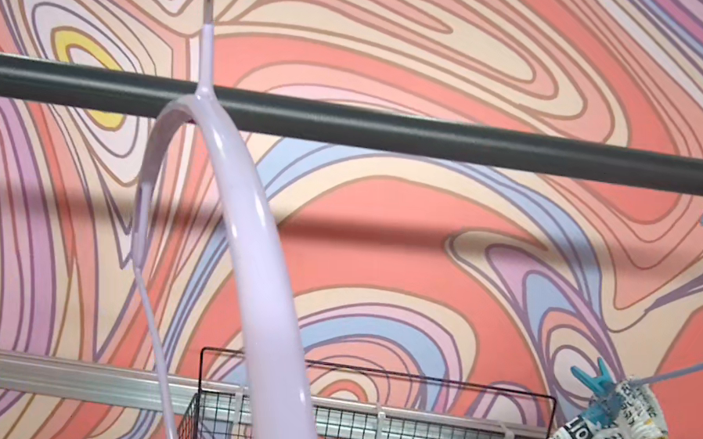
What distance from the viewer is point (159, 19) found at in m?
0.54

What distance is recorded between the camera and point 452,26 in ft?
1.85

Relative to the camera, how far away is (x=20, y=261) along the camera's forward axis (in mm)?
526

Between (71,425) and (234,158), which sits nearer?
(234,158)

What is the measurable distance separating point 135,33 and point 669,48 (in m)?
0.53

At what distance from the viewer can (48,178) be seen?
20.80 inches

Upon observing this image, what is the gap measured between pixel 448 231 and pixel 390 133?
11.93 inches

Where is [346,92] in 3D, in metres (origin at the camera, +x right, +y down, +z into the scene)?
(-0.009, -0.116, 0.557)

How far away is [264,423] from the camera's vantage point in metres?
0.08

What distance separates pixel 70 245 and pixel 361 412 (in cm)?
34.7

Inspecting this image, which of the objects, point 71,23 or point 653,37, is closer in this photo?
point 71,23

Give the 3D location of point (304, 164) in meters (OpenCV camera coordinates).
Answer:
(-0.051, -0.050, 0.556)

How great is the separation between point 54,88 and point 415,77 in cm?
37.7

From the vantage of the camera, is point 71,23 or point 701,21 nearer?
point 71,23

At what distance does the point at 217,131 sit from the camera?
116 millimetres

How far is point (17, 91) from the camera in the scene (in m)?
0.25

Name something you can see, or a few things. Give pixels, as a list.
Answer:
- lilac hanger [271, 354]

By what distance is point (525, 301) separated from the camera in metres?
0.58
